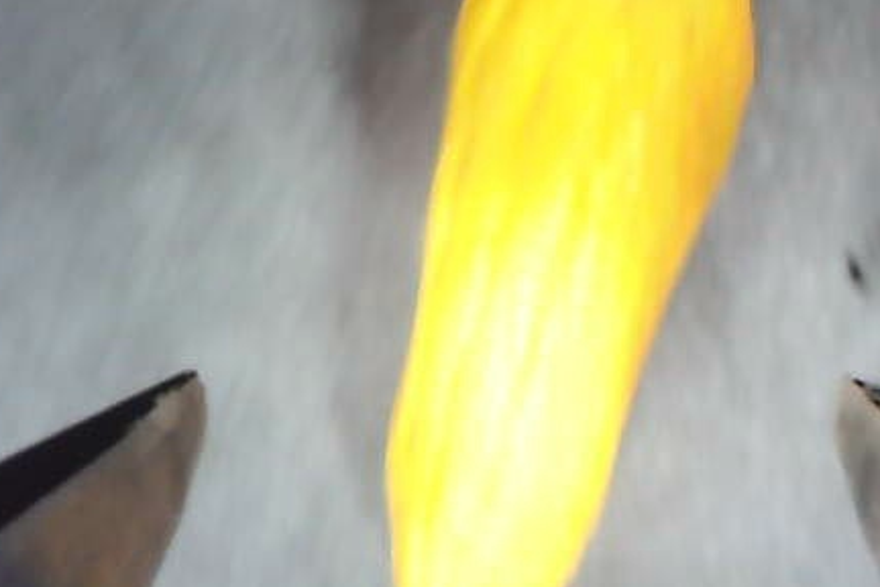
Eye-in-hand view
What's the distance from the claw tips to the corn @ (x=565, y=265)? approx. 22 mm
